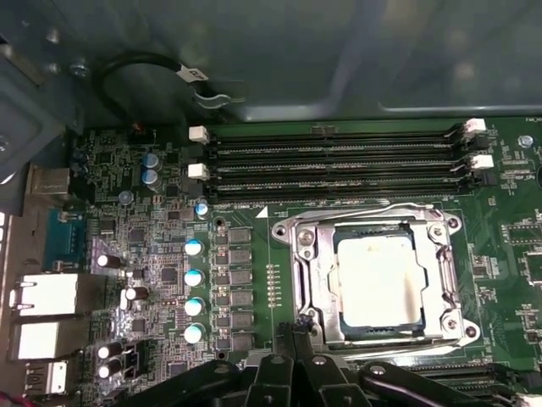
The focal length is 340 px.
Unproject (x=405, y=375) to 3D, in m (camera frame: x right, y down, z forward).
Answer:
(0.042, 0.051, 0.102)

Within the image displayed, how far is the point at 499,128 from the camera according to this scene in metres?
0.198

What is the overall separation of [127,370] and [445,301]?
0.519 feet

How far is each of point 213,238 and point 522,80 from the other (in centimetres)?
17.7

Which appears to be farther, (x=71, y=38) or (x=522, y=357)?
(x=522, y=357)

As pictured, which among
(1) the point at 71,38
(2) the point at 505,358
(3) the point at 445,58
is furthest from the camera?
(2) the point at 505,358

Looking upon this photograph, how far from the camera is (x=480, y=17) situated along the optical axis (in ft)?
0.409

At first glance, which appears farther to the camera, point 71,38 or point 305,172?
point 305,172

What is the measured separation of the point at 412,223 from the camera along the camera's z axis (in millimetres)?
177

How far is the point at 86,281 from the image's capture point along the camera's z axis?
0.501ft

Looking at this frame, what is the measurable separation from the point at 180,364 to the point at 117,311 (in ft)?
0.136

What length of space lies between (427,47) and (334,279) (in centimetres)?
11.3

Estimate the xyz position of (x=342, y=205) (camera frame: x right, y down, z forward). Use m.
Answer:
(0.039, -0.001, 0.183)

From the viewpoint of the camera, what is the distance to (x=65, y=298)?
0.462ft

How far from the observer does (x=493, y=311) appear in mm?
174

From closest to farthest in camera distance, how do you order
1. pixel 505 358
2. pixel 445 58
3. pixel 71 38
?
pixel 71 38
pixel 445 58
pixel 505 358

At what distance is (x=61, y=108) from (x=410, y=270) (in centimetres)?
17.5

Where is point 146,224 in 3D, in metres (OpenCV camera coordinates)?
(-0.066, 0.009, 0.179)

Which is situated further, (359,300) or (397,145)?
(397,145)

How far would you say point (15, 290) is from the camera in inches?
5.51

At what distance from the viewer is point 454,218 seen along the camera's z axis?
0.603 feet

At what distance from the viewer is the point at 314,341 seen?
16.4 cm

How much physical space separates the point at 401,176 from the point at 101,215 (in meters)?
0.165
